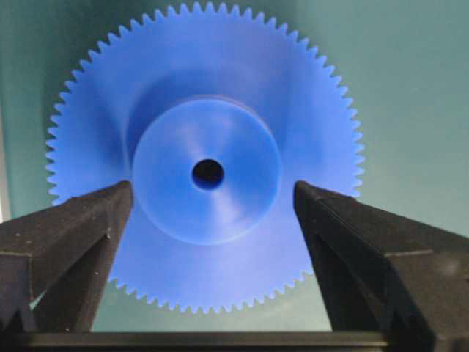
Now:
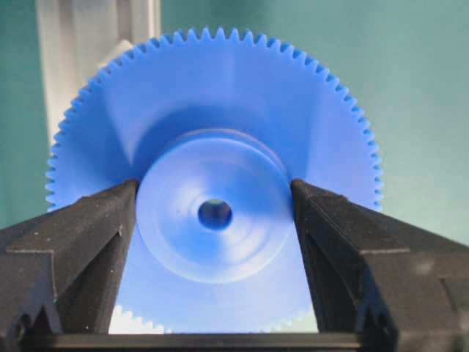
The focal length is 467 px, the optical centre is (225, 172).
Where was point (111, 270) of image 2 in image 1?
moved
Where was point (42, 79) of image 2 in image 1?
out of view
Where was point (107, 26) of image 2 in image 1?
out of view
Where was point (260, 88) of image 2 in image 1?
out of view
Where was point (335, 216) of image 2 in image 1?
on the gripper
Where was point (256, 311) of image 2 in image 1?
out of view
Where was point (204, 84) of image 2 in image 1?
out of view
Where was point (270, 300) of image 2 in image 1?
out of view
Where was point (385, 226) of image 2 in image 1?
on the gripper
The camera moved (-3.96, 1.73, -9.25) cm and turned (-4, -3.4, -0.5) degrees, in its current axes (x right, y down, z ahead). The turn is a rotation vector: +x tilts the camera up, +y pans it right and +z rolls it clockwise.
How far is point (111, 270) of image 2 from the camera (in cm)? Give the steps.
In image 1: it moved, so can't triangulate
Depth ≈ 14.1 cm
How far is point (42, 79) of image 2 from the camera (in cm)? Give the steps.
In image 1: out of view, so can't triangulate
Depth ≈ 28.2 cm
